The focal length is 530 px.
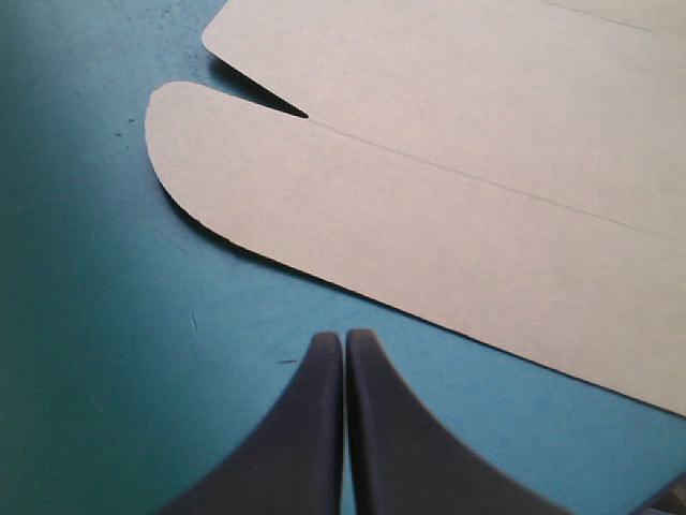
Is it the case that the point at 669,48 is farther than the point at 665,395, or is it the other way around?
the point at 669,48

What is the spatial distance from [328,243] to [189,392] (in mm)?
106

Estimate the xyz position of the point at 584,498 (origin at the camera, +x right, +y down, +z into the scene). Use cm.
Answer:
(10.8, 11.8, 23.6)

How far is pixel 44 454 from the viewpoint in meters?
0.229

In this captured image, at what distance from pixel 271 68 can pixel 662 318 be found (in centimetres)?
28.6

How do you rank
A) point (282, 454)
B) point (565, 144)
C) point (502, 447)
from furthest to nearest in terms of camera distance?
point (565, 144)
point (502, 447)
point (282, 454)

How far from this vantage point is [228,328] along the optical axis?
0.266 metres

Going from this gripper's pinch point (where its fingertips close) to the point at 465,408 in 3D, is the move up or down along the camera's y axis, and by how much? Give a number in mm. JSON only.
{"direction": "down", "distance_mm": 53}

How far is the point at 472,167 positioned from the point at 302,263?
129 mm

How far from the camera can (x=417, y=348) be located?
26.7cm

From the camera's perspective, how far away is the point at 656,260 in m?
0.309

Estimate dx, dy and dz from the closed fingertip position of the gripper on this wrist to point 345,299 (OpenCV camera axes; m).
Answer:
(0.002, 0.005, 0.159)

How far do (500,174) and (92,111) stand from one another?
10.26 inches

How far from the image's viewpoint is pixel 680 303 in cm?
29.4

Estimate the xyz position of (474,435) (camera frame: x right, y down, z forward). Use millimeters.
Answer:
(62, 94, 247)

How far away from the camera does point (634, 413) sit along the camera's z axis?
0.846 feet

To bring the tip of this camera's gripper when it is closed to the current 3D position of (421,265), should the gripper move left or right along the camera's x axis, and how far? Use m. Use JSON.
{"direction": "right", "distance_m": 0.044}

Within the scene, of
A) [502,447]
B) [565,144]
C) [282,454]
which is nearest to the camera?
[282,454]

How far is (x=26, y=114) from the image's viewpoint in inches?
13.08

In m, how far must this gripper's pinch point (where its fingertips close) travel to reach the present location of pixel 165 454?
0.152

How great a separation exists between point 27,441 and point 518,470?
21.6 centimetres

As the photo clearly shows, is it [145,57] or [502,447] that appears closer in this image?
[502,447]

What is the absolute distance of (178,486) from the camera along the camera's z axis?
0.743 feet

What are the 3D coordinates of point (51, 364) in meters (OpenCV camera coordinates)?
(-0.134, 0.062, 0.250)

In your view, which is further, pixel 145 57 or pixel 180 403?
pixel 145 57

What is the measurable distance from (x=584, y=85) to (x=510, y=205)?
13.4 cm

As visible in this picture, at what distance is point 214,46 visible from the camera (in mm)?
376
